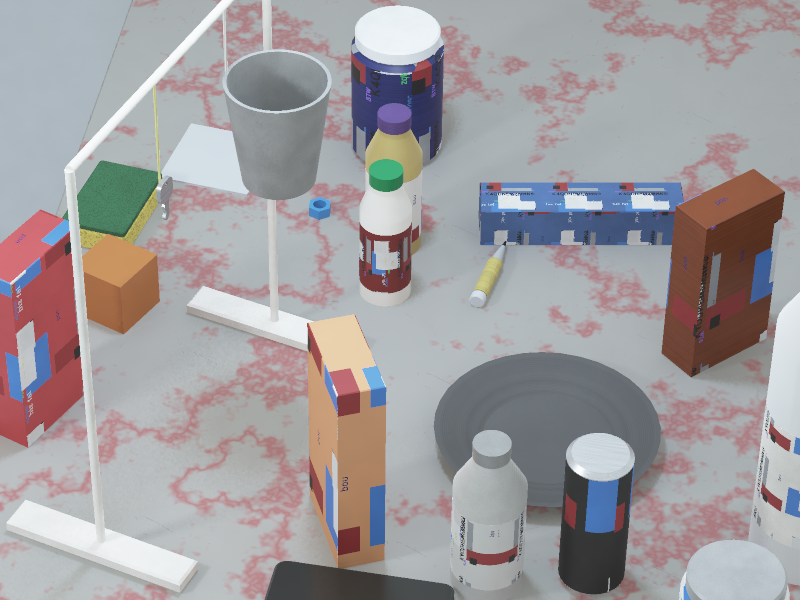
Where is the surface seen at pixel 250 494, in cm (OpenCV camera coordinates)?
(-12.3, 16.0, 224.3)

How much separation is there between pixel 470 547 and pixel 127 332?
0.438 m

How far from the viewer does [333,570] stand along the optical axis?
85.30 inches

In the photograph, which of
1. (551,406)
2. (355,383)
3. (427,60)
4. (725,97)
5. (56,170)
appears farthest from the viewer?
(56,170)

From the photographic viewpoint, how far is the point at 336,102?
104.79 inches

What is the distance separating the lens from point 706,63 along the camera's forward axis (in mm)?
2718

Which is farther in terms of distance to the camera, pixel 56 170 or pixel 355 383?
pixel 56 170

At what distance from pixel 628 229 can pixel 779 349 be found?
0.452m

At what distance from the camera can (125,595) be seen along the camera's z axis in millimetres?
2155

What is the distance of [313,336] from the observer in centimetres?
210.9

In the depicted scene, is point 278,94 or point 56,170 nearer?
point 278,94

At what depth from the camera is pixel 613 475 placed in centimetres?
207.5

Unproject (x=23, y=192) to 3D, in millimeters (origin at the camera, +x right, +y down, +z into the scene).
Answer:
(-536, -153, 3875)

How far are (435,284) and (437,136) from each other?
189 millimetres

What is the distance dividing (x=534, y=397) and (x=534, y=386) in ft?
0.036

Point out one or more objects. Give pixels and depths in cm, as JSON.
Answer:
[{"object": "bottle", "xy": [385, 236], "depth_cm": 237.6}, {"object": "plate", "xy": [545, 415], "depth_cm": 231.4}]

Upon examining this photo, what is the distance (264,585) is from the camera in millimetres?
2165

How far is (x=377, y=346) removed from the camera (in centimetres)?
238.6
